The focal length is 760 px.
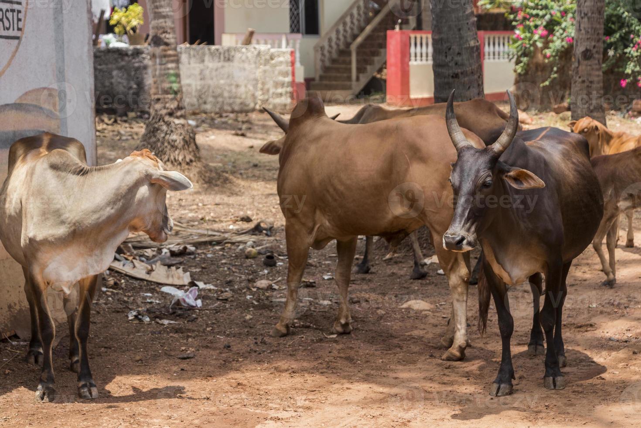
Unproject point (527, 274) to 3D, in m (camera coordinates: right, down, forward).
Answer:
(1.33, 0.39, 4.88)

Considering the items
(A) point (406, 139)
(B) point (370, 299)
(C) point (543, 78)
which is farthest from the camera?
(C) point (543, 78)

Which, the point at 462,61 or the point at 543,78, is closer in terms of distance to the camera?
the point at 462,61

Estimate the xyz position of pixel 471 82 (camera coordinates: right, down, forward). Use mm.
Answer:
(1623, -1412, 8188)

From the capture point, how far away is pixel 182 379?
5332mm

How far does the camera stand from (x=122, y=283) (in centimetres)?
745

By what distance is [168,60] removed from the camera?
466 inches

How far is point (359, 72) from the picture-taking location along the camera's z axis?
21531mm

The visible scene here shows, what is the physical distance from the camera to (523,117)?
9375 mm

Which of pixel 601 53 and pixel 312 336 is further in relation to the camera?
pixel 601 53

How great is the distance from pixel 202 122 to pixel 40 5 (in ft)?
33.1

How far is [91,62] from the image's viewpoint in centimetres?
699

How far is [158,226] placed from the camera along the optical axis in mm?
4996

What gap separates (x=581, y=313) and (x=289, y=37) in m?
14.5

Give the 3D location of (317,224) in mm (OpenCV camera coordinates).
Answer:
(-23, 87, 6207)

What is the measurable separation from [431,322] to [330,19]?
53.9 feet

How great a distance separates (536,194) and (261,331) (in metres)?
2.72

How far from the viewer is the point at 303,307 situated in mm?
7055

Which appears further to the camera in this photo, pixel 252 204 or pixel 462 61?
pixel 252 204

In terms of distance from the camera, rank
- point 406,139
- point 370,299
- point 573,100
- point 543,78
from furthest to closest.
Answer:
point 543,78, point 573,100, point 370,299, point 406,139

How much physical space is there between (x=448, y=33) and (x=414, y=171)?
3.24m

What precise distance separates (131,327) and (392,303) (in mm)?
2386

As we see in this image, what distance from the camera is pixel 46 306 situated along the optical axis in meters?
4.92
